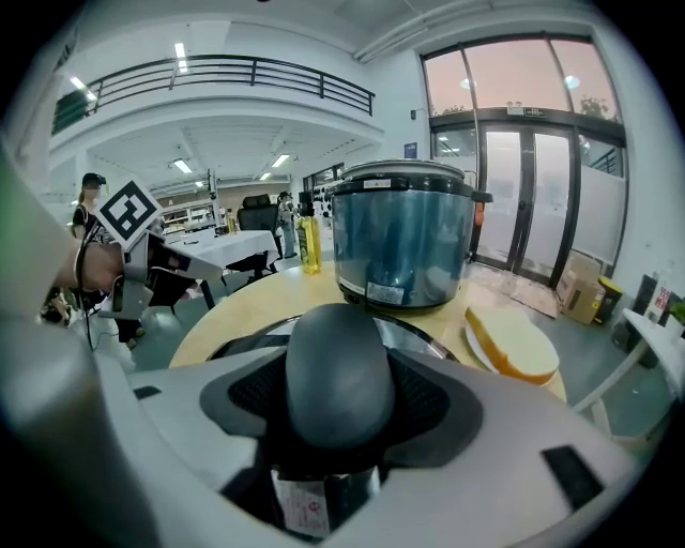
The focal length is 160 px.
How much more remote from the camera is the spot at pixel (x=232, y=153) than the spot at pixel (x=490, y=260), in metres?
About 0.97 metres

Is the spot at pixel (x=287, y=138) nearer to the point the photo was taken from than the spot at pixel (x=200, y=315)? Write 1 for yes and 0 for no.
0

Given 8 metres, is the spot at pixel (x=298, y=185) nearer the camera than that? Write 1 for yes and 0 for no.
1

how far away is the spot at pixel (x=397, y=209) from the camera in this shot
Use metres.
About 0.17 metres

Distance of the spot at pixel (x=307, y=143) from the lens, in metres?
About 3.57 metres

